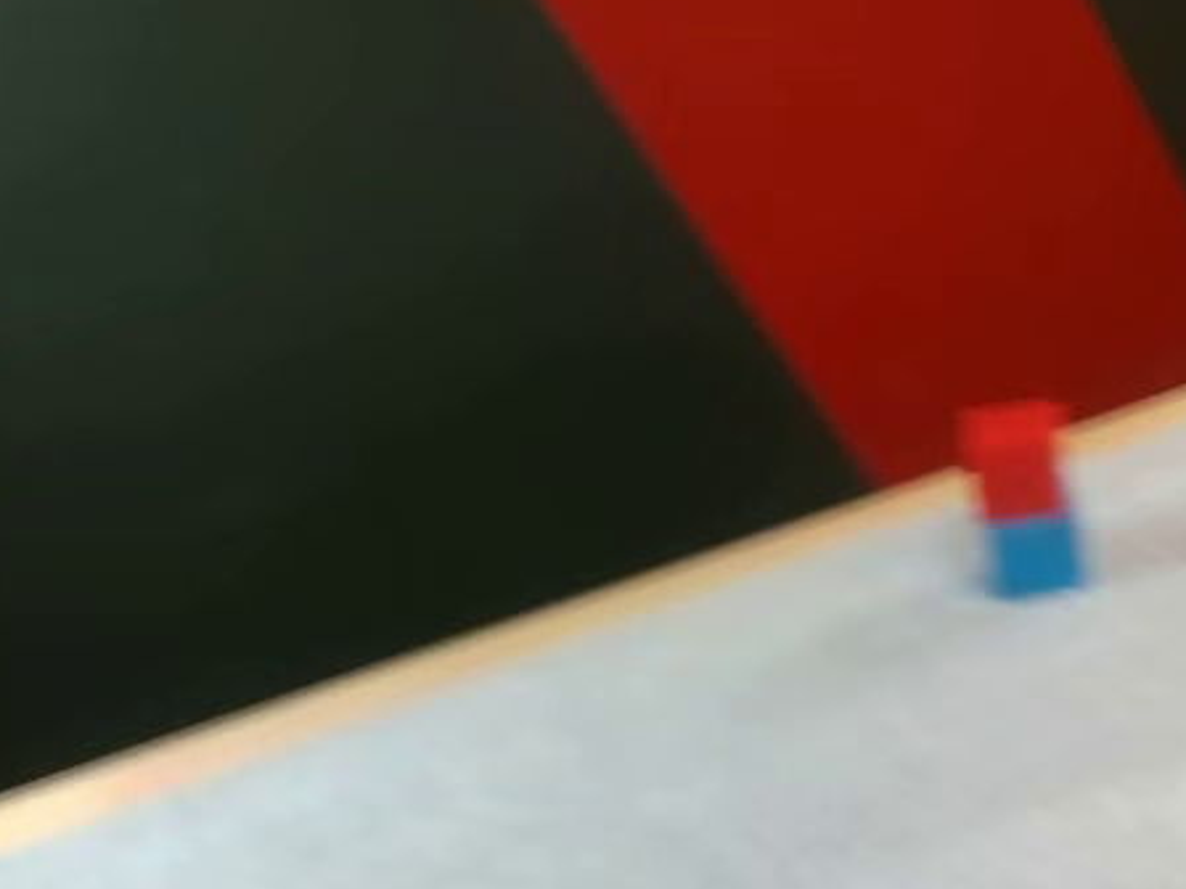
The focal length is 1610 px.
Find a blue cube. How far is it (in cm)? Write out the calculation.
Location: (1033, 551)
Edges: (992, 562), (1078, 549)
Span in pixels = √((1078 − 992)² + (562 − 549)²) = 87 px
Physical span ≈ 3.6 cm
Distance from the camera = focal length × physical span ÷ span in pixels = 1610 × 3.6 ÷ 87 = 66.6 cm
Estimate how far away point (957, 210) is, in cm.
107.9
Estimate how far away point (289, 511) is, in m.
1.05
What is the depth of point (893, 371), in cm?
112.7
